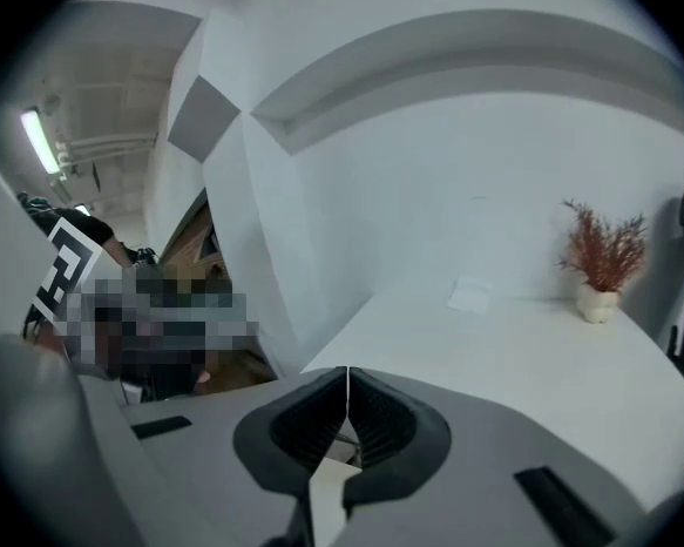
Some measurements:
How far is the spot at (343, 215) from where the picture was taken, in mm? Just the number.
576

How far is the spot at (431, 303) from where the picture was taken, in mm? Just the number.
476

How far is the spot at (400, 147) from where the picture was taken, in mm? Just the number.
415

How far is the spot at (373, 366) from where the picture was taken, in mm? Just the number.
306

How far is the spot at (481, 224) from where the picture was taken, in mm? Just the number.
372

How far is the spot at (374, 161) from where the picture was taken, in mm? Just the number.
464

